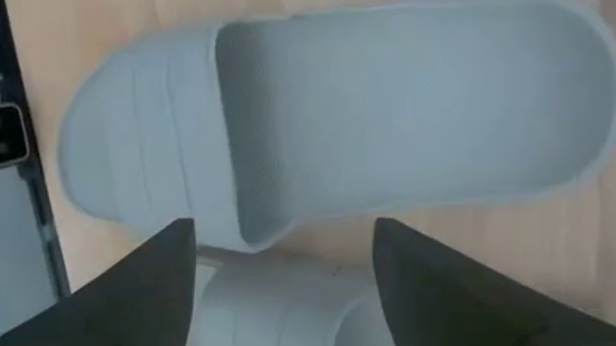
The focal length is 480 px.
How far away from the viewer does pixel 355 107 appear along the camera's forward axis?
0.213 metres

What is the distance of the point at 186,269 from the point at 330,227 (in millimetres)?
162

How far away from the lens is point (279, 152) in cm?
22.3

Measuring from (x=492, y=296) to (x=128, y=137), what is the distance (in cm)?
18.3

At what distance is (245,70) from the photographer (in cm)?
21.6

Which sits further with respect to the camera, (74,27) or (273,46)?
(74,27)

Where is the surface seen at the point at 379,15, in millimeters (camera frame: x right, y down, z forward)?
(30, -67, 207)

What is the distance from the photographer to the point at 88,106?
0.766 ft

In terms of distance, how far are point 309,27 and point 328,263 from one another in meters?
0.114

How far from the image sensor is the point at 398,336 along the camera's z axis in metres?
0.098

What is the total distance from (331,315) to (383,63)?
4.28 inches

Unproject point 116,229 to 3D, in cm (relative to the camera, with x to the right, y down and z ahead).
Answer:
(-14.2, 4.2, 34.6)

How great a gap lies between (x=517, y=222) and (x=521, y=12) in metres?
0.089

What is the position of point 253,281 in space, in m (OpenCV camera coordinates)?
(-0.026, 0.050, 0.225)

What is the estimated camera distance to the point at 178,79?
19.6 cm

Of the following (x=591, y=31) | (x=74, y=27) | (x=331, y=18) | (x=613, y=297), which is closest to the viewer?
(x=591, y=31)

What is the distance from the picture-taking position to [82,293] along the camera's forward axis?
67 mm

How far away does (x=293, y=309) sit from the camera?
0.688 ft

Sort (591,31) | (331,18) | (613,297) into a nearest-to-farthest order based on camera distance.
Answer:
(591,31), (331,18), (613,297)

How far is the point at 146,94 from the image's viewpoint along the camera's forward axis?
0.679ft

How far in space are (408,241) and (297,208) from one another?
13.4 cm

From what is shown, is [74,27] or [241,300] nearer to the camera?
[241,300]
